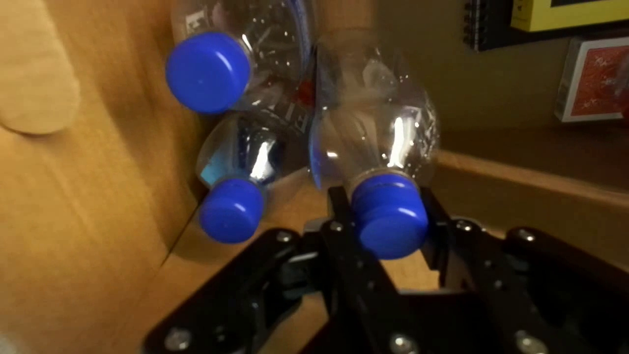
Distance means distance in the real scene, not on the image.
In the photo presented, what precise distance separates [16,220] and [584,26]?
0.347 metres

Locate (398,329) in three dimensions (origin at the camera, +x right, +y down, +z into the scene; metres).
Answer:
(0.016, 0.031, 0.073)

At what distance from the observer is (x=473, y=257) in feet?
0.334

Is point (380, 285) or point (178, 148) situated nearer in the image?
point (380, 285)

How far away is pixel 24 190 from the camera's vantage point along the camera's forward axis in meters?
0.133

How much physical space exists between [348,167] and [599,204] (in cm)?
17.4

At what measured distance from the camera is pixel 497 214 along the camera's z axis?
0.758ft

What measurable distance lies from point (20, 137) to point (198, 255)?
11.5 centimetres

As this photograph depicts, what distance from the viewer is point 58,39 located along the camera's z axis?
0.402ft

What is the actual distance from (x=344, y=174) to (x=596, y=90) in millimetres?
245

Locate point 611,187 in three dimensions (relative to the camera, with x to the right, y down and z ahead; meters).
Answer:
(0.197, 0.007, 0.241)

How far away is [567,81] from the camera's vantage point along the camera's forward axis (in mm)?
289

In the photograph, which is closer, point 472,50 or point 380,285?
point 380,285

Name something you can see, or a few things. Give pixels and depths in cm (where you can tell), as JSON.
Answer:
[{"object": "yellow box", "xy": [564, 15], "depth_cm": 24.0}, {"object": "red card deck", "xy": [599, 81], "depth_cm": 28.1}, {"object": "clear bottle", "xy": [379, 123]}]

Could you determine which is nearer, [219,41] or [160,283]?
[219,41]

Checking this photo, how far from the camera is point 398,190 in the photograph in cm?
14.5

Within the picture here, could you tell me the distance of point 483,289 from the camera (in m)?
0.088

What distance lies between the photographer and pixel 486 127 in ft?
1.075
